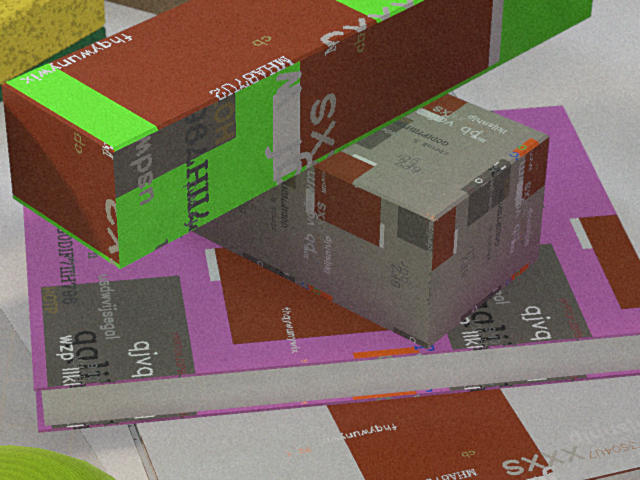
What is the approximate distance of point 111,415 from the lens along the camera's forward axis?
53.7 cm

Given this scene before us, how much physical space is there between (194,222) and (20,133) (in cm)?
5.1

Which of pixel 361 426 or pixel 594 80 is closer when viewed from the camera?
pixel 361 426

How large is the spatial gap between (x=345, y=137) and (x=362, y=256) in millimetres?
34

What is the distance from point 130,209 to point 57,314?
7.7 centimetres

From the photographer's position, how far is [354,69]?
1.731 ft

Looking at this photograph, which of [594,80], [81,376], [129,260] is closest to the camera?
[129,260]

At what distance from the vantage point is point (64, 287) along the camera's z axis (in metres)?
0.562

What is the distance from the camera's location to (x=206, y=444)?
1.743 feet

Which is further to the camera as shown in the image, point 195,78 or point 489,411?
point 489,411

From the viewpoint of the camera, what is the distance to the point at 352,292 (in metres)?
0.549

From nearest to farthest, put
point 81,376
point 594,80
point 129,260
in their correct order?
1. point 129,260
2. point 81,376
3. point 594,80

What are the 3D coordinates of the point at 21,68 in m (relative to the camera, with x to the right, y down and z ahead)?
(-0.108, -0.062, 0.698)

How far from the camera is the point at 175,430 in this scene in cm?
53.6

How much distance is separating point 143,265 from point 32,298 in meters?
0.035

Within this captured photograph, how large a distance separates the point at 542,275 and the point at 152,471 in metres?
0.129

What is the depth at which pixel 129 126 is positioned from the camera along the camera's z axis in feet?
1.576

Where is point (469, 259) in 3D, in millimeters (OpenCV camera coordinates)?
(42, 5, 539)

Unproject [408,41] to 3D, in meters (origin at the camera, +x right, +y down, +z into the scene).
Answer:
(0.025, -0.056, 0.540)

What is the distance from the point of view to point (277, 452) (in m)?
0.529

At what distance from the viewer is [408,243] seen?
0.525 meters

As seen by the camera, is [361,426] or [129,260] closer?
[129,260]

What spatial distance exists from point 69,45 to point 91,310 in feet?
0.625
